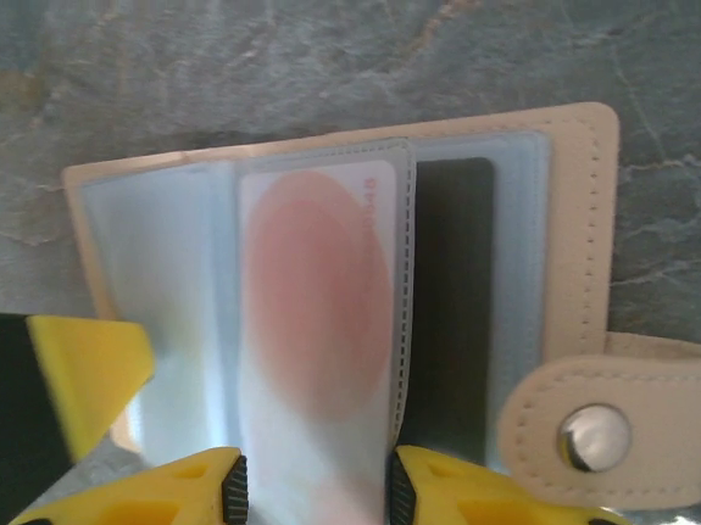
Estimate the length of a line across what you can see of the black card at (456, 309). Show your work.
Real span ≈ 1.5 cm
Opposite edges: (414, 307), (489, 311)
Span in the image = √((489 - 414)² + (311 - 307)²) = 75 px
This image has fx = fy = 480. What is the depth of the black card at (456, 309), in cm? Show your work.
Distance = focal length × real span / span in the image = 480 × 1.5 / 75 = 9.6 cm
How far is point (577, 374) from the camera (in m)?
0.068
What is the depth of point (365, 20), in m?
0.105
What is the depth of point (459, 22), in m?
0.095
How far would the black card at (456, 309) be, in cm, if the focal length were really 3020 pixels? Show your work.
Distance = focal length × real span / span in the image = 3020 × 1.5 / 75 = 60.4 cm
